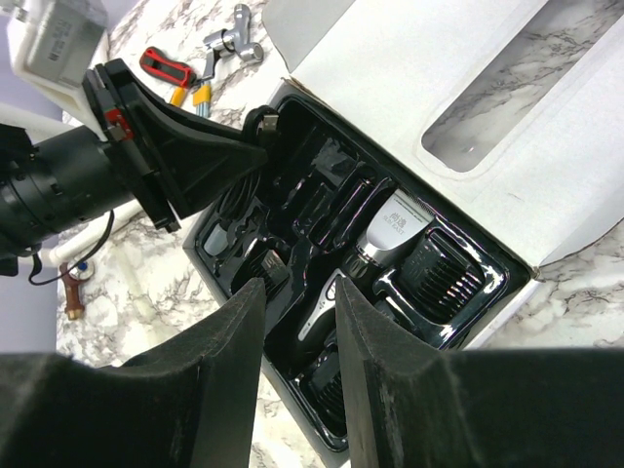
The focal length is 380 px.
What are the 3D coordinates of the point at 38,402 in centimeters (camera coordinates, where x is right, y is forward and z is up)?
(-2.3, 3.1, -1.4)

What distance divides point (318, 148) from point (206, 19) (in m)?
0.315

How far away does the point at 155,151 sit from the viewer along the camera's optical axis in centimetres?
23.7

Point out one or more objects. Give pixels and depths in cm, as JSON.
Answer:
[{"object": "silver fitting", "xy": [232, 37], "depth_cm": 46.3}, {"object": "black comb guard", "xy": [445, 278], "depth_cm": 25.9}]

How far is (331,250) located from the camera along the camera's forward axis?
0.320 meters

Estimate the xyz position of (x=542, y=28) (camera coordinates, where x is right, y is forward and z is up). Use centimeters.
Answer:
(17.2, 28.6, 15.7)

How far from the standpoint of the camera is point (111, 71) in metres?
0.233

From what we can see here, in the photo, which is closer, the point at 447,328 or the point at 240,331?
the point at 240,331

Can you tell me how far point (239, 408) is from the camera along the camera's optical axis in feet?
0.293

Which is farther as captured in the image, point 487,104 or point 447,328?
point 487,104

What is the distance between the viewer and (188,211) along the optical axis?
286 mm

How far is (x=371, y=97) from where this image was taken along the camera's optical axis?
0.300 m

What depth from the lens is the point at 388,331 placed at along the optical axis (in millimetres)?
91

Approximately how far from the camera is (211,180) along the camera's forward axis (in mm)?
291

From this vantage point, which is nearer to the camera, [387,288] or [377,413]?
[377,413]

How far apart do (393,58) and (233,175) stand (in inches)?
6.16

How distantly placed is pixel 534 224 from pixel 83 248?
26.14 inches

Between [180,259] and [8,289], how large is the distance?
1.432ft
